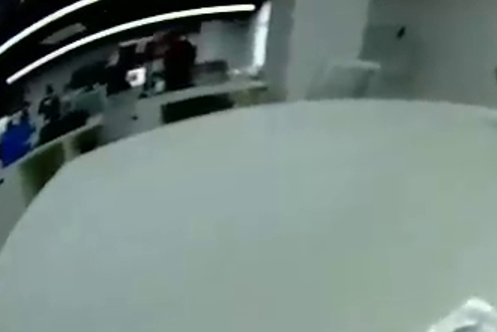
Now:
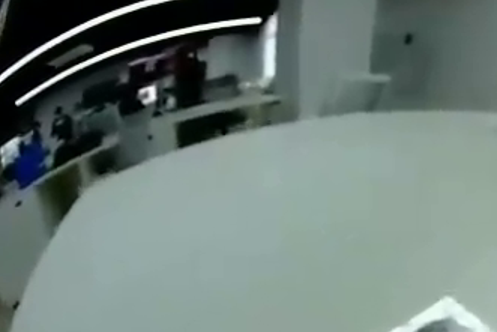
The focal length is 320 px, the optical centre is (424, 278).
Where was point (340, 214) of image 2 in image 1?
[324, 186]
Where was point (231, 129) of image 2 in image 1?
[217, 111]
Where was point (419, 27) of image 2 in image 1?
[413, 21]
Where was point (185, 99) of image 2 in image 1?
[173, 83]
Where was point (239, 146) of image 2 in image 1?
[225, 126]
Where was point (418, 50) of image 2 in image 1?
[409, 44]
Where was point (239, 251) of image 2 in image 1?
[212, 220]
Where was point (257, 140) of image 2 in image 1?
[244, 121]
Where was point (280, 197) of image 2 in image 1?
[261, 169]
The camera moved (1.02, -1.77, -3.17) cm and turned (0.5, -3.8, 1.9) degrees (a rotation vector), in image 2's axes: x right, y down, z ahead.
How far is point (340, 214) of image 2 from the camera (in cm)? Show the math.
In image 1: (324, 186)
Lens distortion: too large to triangulate
Depth ≈ 36.2 cm
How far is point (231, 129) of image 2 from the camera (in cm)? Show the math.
In image 1: (217, 111)
Lens distortion: too large to triangulate
Depth ≈ 245.5 cm
